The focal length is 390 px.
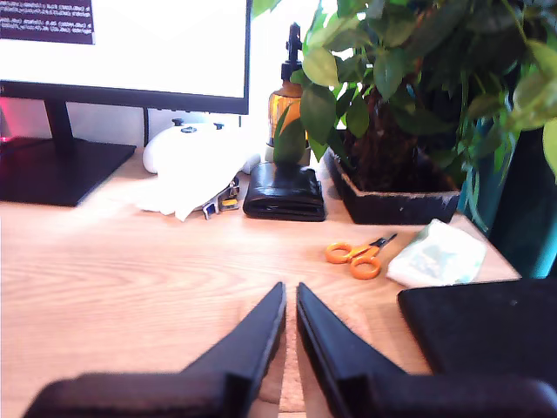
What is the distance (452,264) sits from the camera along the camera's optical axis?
1.152 ft

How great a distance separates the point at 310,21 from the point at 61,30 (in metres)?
0.280

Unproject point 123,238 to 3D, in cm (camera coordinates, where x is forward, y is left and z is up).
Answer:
(40.0, 16.1, -2.9)

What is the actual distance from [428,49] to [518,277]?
231 mm

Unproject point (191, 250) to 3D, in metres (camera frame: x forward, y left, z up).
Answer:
(0.389, 0.090, -0.041)

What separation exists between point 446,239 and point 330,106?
17.8 cm

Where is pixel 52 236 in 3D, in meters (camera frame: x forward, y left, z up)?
(0.395, 0.229, -0.027)

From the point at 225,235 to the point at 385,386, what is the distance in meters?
0.369

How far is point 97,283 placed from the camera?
0.340 metres

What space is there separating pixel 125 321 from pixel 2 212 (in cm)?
23.5

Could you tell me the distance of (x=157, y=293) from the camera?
333mm

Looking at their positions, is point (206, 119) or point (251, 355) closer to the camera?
point (251, 355)

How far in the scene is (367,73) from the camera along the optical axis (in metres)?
0.398

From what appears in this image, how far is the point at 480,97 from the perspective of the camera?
0.382m

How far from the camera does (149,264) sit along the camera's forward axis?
36.7 cm

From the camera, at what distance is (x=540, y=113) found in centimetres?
33.9

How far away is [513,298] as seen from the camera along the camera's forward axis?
1.026 ft

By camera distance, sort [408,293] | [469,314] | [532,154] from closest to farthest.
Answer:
[469,314], [408,293], [532,154]

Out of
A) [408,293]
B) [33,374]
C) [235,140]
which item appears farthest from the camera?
[235,140]

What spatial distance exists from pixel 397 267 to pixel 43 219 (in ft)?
1.200

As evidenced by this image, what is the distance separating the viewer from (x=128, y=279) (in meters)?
0.347

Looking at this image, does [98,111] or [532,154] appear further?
[98,111]

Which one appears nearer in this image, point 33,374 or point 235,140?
point 33,374
